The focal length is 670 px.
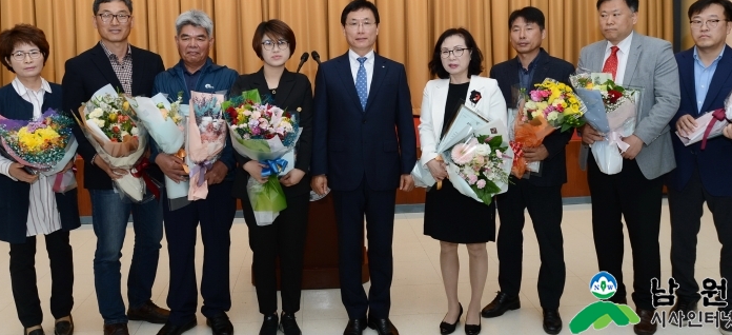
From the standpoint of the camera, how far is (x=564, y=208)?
594 cm

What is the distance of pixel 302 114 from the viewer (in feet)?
9.65

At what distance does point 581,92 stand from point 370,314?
1403 millimetres

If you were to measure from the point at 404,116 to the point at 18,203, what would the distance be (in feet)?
5.71

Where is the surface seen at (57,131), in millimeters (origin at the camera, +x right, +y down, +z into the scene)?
(-1306, -154, 2858)

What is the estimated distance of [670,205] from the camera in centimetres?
315

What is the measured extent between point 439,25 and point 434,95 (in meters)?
5.03

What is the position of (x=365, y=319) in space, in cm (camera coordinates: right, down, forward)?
(0, 73, 320)

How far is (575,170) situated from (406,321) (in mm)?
3246

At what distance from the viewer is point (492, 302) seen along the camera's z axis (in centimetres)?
341

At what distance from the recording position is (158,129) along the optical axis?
272cm

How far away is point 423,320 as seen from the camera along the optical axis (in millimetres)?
3328

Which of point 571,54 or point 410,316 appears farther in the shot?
point 571,54

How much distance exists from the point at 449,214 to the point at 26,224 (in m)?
1.87

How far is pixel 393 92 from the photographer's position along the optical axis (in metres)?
2.97

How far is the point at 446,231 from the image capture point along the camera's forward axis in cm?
300

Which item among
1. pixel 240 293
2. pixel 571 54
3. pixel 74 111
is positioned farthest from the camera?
pixel 571 54

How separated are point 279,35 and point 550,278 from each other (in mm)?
1680

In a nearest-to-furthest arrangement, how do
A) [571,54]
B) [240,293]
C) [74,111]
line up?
1. [74,111]
2. [240,293]
3. [571,54]

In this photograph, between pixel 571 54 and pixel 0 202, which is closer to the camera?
pixel 0 202

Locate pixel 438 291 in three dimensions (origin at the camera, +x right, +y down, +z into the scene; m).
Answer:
(0.41, 0.70, 3.78)

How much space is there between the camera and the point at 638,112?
294 cm
